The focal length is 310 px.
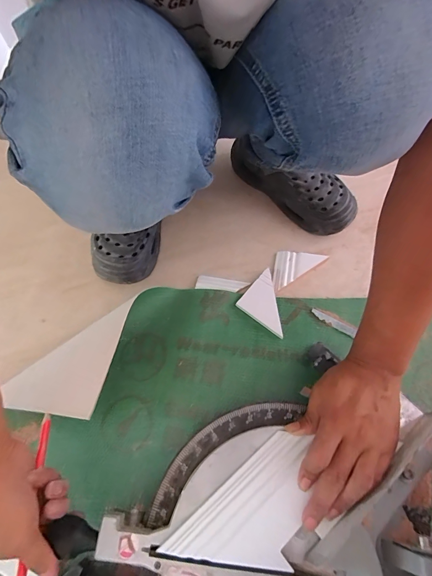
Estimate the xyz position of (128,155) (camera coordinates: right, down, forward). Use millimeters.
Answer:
(-51, -78, 180)

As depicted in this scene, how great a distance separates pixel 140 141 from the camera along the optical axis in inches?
6.96

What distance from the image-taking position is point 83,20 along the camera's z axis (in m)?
0.162

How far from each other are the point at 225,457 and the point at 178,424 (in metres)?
0.109

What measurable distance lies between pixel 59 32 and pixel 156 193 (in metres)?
0.094

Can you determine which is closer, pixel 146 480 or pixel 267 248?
pixel 146 480

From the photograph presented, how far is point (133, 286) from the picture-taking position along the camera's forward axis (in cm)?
56.0

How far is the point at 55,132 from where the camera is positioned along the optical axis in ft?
0.559

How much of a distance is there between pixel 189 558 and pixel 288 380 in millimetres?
250

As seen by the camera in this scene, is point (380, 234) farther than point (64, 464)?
No

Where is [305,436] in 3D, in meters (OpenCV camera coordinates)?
(0.102, 0.169, 0.351)

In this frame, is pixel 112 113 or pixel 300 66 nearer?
pixel 112 113

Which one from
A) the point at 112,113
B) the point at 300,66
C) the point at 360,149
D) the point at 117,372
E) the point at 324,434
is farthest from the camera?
the point at 117,372

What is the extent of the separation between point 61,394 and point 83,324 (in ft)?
0.525

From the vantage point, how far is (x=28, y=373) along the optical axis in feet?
1.405

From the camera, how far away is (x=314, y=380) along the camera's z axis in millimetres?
467

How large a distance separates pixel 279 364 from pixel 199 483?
0.686 feet

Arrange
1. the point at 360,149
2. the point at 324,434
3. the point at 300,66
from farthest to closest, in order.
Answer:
the point at 324,434, the point at 360,149, the point at 300,66

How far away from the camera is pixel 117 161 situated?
0.594 feet

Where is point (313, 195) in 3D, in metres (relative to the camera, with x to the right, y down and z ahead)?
(0.179, -0.169, 0.563)

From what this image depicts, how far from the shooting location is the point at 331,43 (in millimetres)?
185

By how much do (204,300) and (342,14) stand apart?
403 mm

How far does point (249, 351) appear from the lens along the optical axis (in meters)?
0.497
